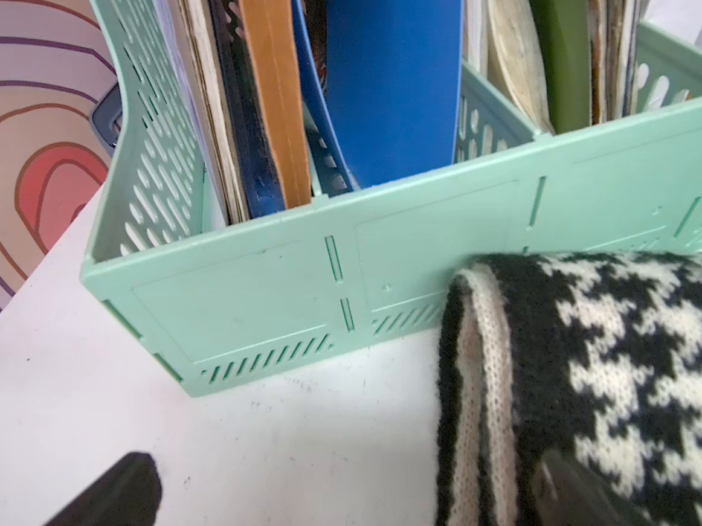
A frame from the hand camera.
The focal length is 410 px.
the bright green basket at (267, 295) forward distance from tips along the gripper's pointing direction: 70 mm
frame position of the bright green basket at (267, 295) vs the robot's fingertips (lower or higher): higher
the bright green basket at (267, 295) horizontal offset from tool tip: left: 29 mm
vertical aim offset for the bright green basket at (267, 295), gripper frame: up: 2 mm
